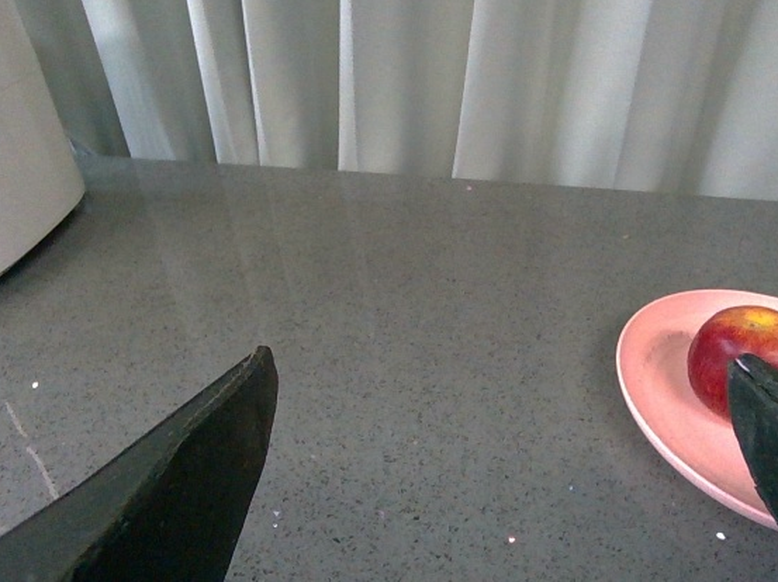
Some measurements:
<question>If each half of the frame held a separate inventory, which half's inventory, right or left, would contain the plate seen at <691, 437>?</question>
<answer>Right</answer>
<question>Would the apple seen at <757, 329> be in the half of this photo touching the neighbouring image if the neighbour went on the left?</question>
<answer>No</answer>
